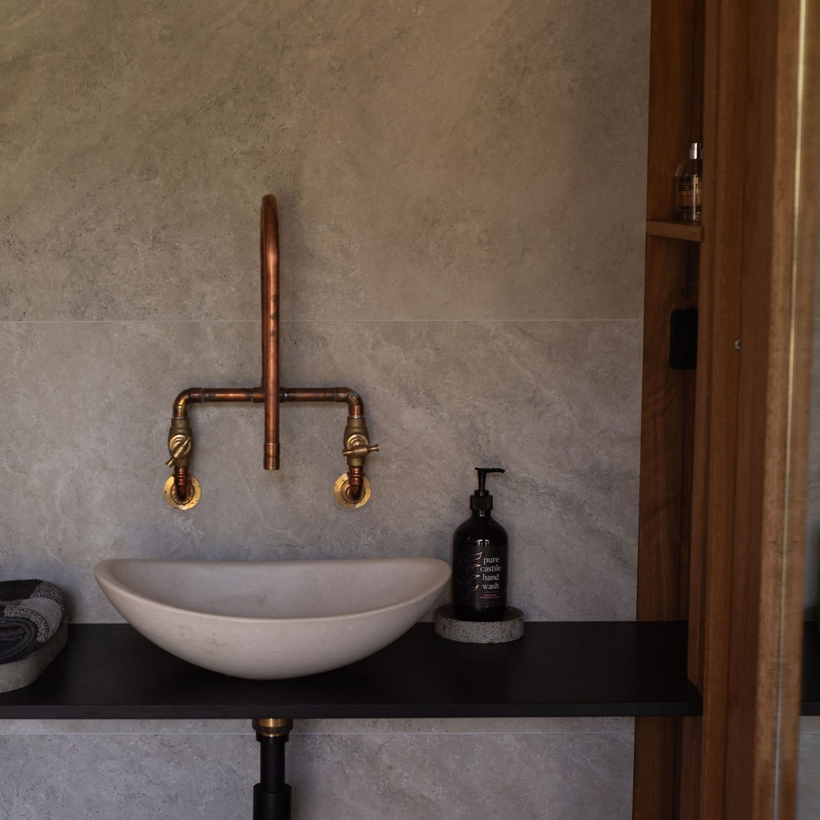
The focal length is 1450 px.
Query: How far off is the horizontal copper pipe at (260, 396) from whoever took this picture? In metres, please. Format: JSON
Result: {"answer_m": 1.950}
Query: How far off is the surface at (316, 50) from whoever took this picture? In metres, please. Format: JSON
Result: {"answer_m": 1.992}
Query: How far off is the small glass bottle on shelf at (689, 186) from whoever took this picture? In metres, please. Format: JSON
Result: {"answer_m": 1.954}
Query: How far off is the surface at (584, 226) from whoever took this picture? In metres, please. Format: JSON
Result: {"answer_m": 2.021}
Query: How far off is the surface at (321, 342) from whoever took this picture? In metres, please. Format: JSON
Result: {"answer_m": 2.023}
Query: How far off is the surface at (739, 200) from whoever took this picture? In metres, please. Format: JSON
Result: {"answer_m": 1.723}
